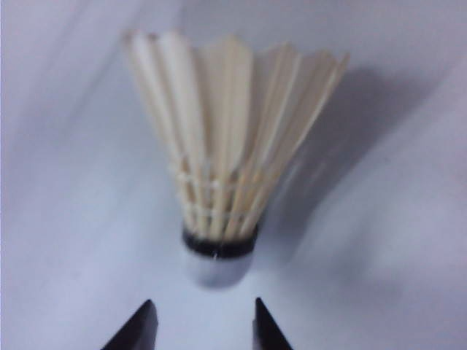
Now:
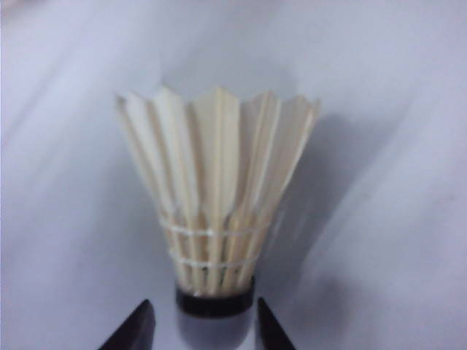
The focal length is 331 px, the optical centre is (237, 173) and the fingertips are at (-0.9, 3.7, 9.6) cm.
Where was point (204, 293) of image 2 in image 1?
[207, 237]
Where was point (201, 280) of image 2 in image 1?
[205, 225]
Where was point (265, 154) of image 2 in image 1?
[277, 113]
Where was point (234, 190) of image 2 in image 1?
[242, 147]
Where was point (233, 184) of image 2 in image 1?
[240, 142]
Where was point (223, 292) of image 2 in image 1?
[226, 238]
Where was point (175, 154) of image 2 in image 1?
[183, 104]
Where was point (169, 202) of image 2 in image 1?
[176, 150]
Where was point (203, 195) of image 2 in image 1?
[210, 147]
